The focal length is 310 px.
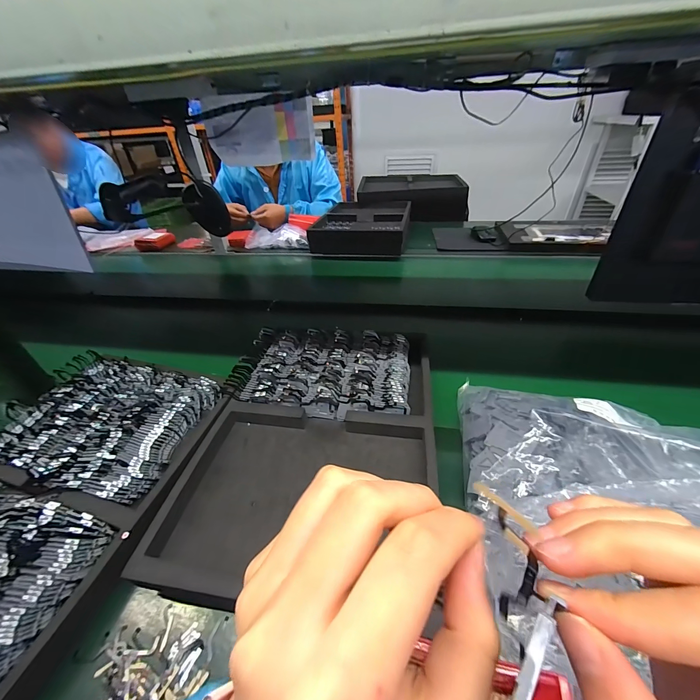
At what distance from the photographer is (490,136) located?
6.945ft

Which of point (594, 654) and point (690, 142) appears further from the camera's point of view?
point (690, 142)

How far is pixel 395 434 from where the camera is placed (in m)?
0.42

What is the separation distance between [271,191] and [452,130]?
163.3cm

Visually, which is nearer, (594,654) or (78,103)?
(594,654)

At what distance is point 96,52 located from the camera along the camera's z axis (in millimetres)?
252

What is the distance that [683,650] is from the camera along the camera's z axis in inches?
3.02

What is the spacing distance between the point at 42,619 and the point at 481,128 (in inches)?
110.31

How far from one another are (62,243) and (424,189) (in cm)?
111.8

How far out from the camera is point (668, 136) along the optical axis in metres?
0.45

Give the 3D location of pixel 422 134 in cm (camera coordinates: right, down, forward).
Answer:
(53.2, -158.0, 228.1)

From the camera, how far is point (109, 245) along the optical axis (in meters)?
1.13

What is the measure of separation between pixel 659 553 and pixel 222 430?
0.44 metres

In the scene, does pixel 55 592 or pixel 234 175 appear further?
pixel 234 175

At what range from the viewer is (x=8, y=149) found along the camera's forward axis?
2.061 ft

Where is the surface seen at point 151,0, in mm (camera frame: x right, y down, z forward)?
(-139, -245, 218)

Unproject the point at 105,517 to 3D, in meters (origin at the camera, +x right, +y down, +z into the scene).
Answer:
(-0.278, 0.190, 0.354)

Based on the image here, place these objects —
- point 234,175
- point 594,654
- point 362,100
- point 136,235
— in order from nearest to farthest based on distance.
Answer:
point 594,654 → point 136,235 → point 234,175 → point 362,100

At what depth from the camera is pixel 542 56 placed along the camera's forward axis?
2.051 ft

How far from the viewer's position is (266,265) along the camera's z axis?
44.04 inches

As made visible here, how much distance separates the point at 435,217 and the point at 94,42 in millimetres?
1179

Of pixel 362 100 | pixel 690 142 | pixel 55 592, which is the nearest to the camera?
pixel 55 592

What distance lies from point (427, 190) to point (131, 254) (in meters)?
1.13
